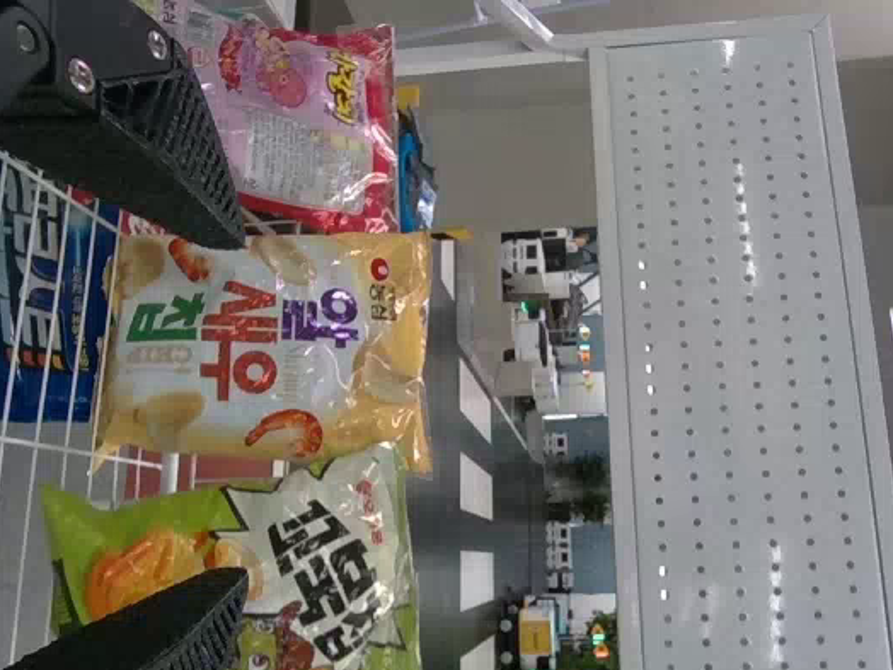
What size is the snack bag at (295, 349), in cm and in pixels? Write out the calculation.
Physical size ≈ 20.7 cm
Edge pixels: (114, 344), (424, 353)
Size in the image = sqrt((424 - 114)^2 + (353 - 344)^2) = 310 px
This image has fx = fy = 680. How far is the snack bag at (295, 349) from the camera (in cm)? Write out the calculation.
Distance from the camera = focal length * physical size / size in the image = 680 * 20.7 / 310 = 45.4 cm
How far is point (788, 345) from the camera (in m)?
0.482
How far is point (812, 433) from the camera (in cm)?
46.9
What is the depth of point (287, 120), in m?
0.483
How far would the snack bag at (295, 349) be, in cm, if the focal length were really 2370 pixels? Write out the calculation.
Distance from the camera = focal length * physical size / size in the image = 2370 * 20.7 / 310 = 158.3 cm
